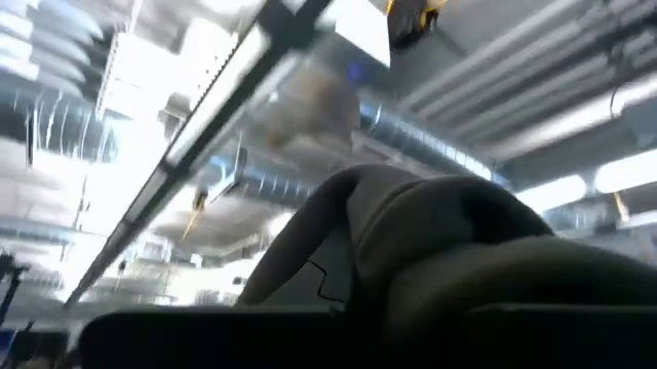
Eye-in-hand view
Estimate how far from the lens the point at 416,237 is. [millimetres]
76mm
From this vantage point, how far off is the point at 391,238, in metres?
0.076m
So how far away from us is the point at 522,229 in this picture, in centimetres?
8.2cm
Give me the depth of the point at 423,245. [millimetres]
75mm
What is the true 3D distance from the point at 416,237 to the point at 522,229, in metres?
0.029m
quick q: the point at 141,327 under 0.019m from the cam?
no
